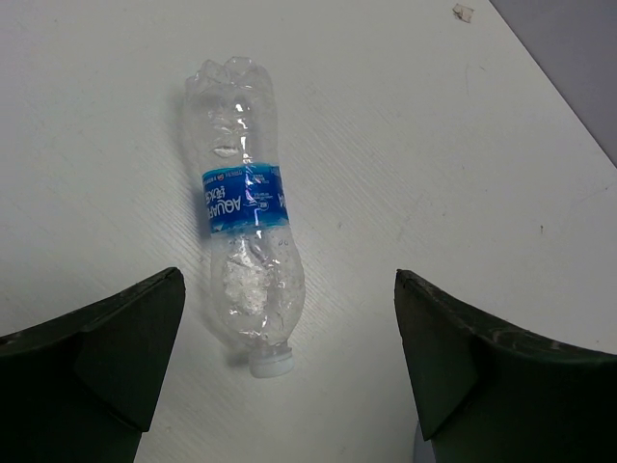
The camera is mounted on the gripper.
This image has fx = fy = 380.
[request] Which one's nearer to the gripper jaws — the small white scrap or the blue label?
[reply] blue label
